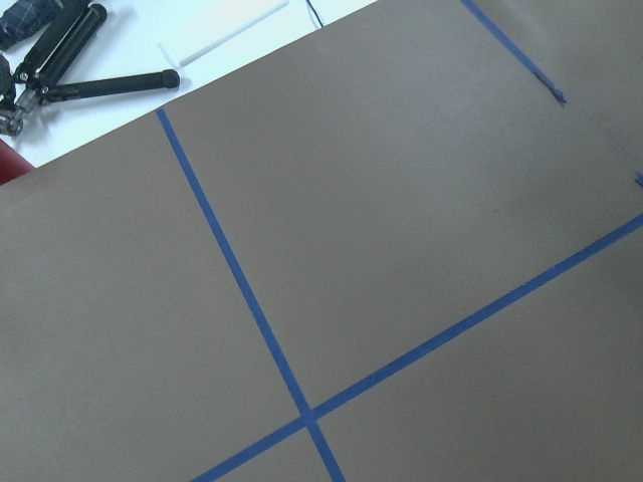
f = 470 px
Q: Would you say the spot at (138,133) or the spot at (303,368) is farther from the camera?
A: spot at (138,133)
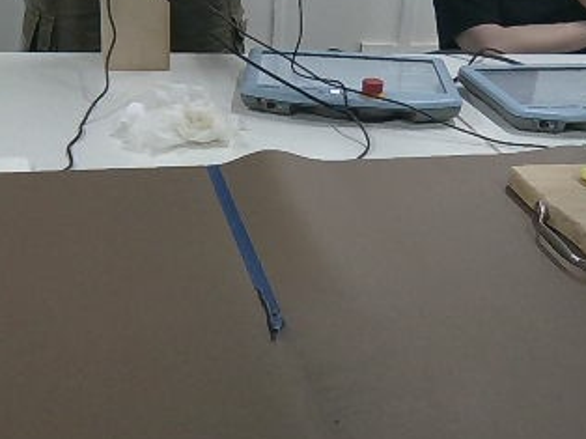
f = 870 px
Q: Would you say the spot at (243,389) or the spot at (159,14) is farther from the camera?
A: spot at (159,14)
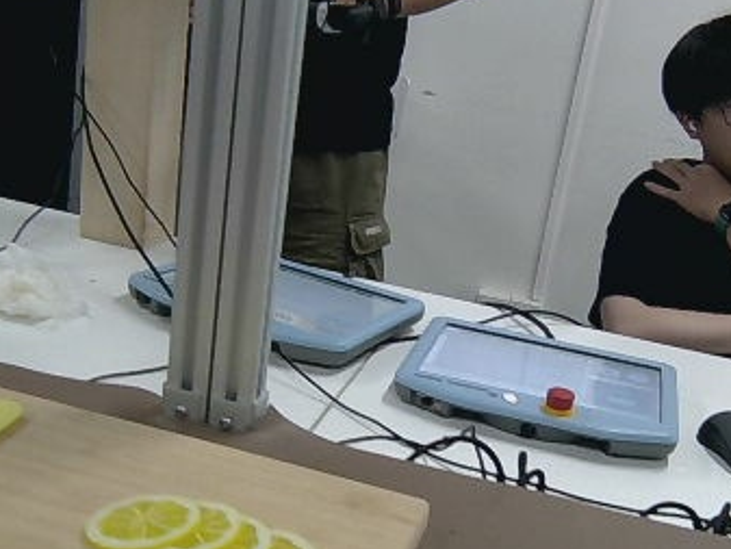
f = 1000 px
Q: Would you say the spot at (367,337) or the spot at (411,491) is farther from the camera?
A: spot at (367,337)
